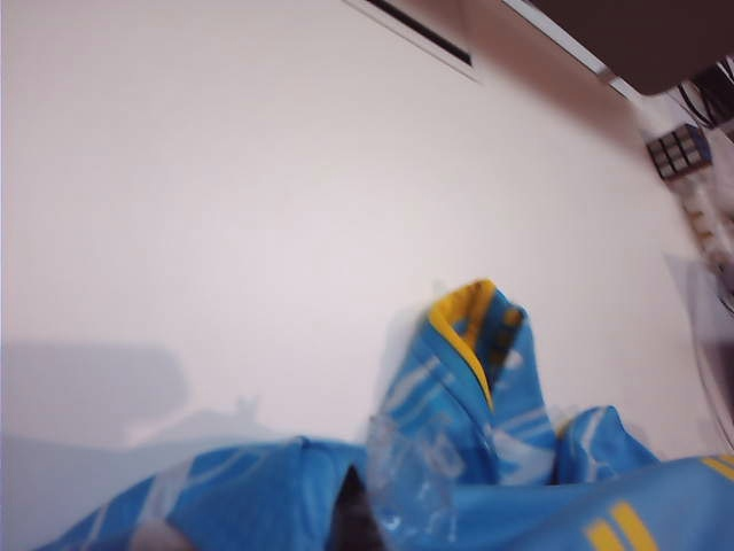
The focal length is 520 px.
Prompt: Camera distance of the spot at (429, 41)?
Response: Roughly 45.4 cm.

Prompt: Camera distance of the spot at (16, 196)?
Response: Roughly 20.2 cm.

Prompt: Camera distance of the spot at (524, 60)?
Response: Roughly 57.5 cm.

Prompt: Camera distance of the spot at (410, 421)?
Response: Roughly 27.3 cm.

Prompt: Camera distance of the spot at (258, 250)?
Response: Roughly 26.4 cm.

